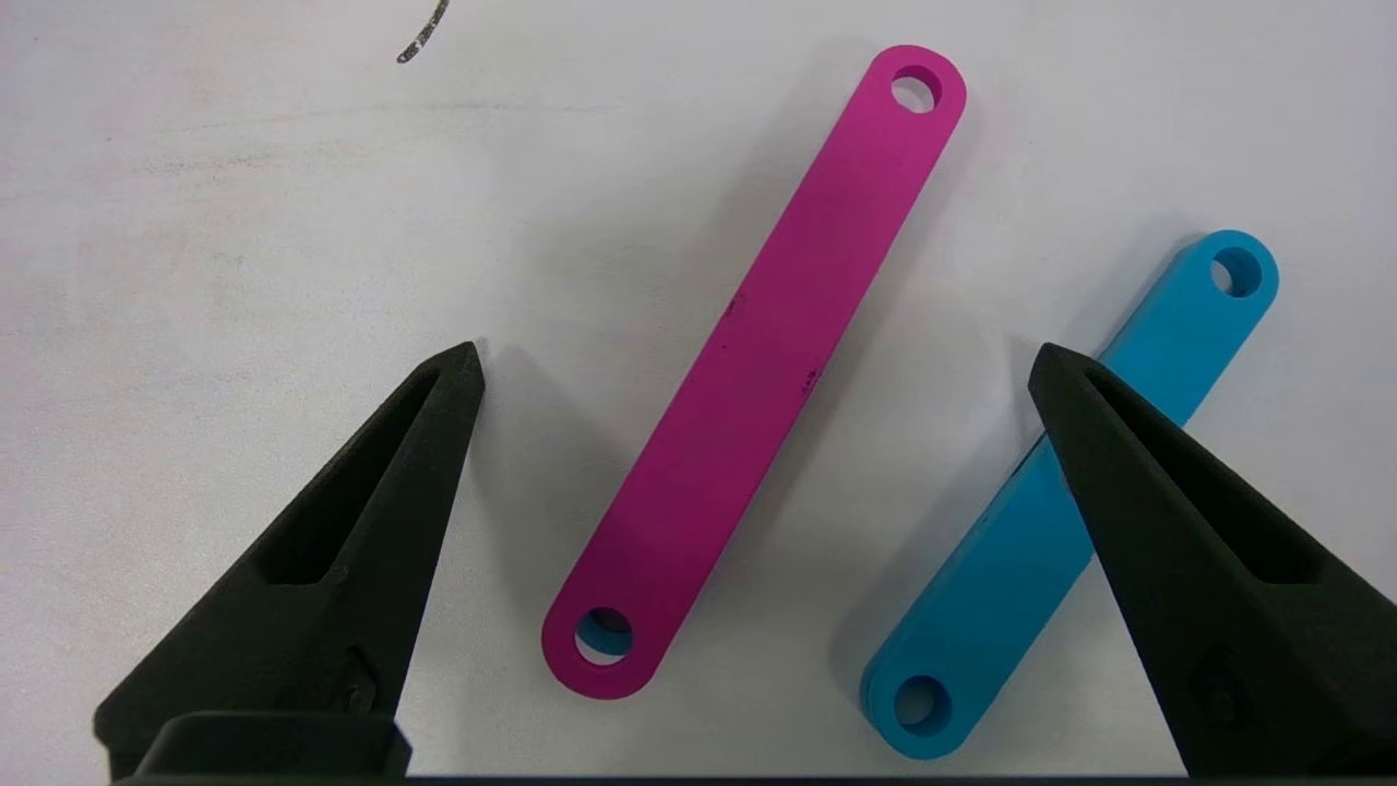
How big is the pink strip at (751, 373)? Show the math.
Real size: about 13.1 cm
Endpoints: (574, 690), (931, 52)
Size in the image = sqrt((931 - 574)^2 + (690 - 52)^2) = 731 px
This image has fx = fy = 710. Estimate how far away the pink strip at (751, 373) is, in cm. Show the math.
Distance = focal length * real size / size in the image = 710 * 13.1 / 731 = 12.7 cm
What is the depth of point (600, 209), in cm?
13.7
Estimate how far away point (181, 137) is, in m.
0.13
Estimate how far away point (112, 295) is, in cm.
12.8
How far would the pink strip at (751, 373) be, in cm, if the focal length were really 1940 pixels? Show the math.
Distance = focal length * real size / size in the image = 1940 * 13.1 / 731 = 34.8 cm
